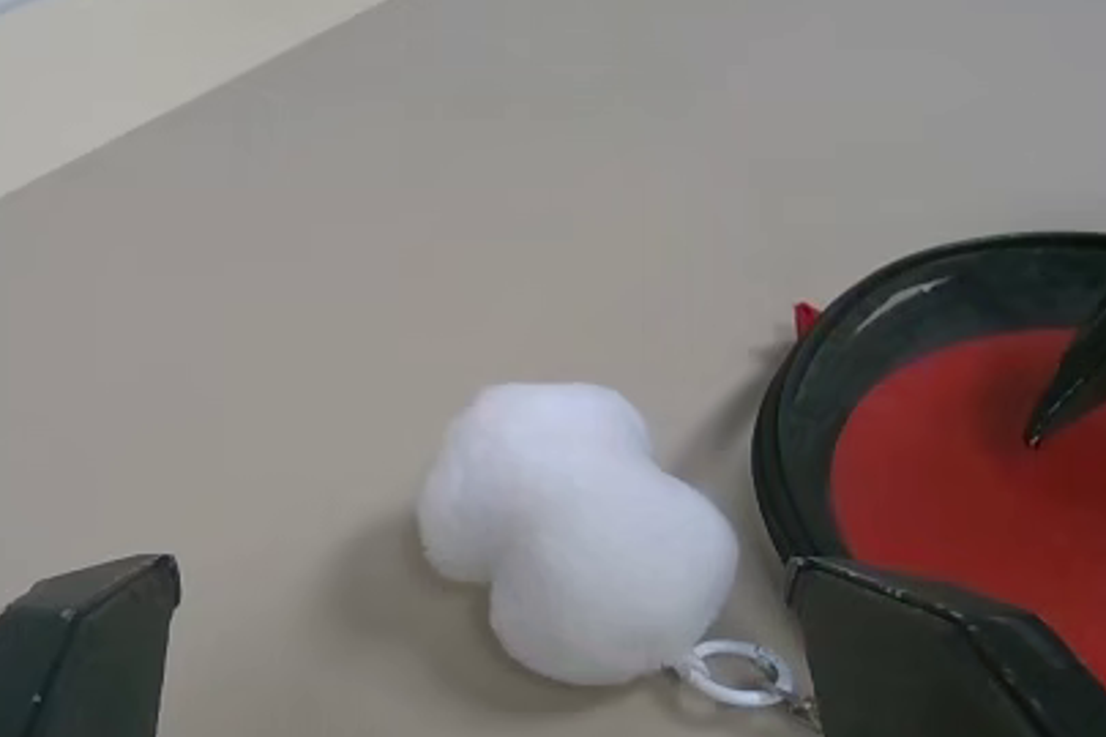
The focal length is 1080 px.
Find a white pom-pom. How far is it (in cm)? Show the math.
Position in the image: (607, 563)
Endpoints: (467, 410), (682, 657)
Size in pixels = sqrt((682 - 467)^2 + (657 - 410)^2) = 327 px
Physical size: about 6.3 cm
Distance = focal length * physical size / size in pixels = 1080 * 6.3 / 327 = 20.8 cm
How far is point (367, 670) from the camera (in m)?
0.22
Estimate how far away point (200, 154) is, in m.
0.41
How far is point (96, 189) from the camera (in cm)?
40.5
